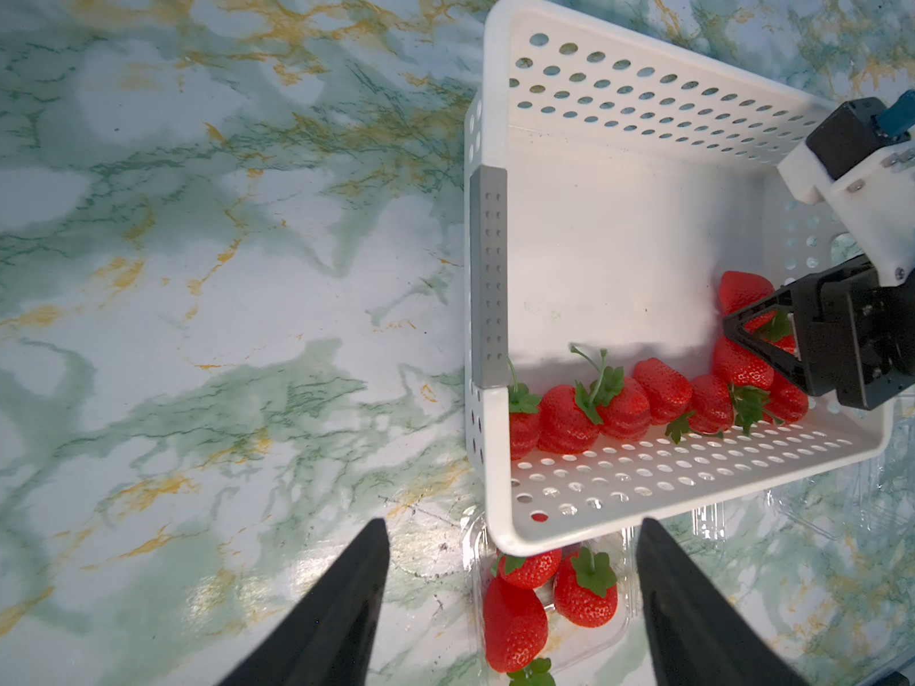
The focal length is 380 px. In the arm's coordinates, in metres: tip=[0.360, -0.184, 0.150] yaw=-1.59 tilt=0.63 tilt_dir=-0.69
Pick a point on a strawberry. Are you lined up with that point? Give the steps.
Strawberry: at (515, 620)
Where the gripper would land if lowered straight down: (404, 421)
Gap right in the picture ~ 0.058 m
Gap up in the picture ~ -0.107 m
Picture right, in the arm's axes = (cos(yaw), sin(yaw)) = (cos(-1.59), sin(-1.59)) = (-0.019, -1.000)
Picture up, in the arm's axes = (-sin(yaw), cos(yaw)) = (1.000, -0.019)
Move = gap right * picture right + gap up * picture up = 0.058 * (-0.019, -1.000) + (-0.107) * (1.000, -0.019) = (-0.108, -0.056) m
Goal = tip + move = (0.360, -0.184) + (-0.108, -0.056) = (0.252, -0.240) m
Distance to move = sqrt((-0.108)**2 + (-0.056)**2) = 0.122 m
Lined up (within 0.02 m)? 0.122 >= 0.02, so no
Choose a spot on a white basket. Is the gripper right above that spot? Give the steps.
White basket: at (611, 215)
Where the gripper would land if lowered straight down: (404, 421)
Gap right in the picture ~ 0.140 m
Gap up in the picture ~ 0.124 m
Picture right, in the arm's axes = (cos(yaw), sin(yaw)) = (cos(-1.59), sin(-1.59)) = (-0.019, -1.000)
Picture up, in the arm's axes = (-sin(yaw), cos(yaw)) = (1.000, -0.019)
Move = gap right * picture right + gap up * picture up = 0.140 * (-0.019, -1.000) + 0.124 * (1.000, -0.019) = (0.121, -0.142) m
Goal = tip + move = (0.360, -0.184) + (0.121, -0.142) = (0.481, -0.326) m
Distance to move = sqrt(0.121**2 + (-0.142)**2) = 0.187 m
Lined up (within 0.02 m)? 0.187 >= 0.02, so no
